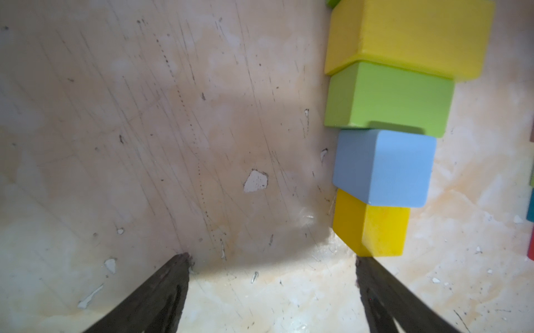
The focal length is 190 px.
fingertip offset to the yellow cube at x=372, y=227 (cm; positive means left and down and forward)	(-5, -2, 0)
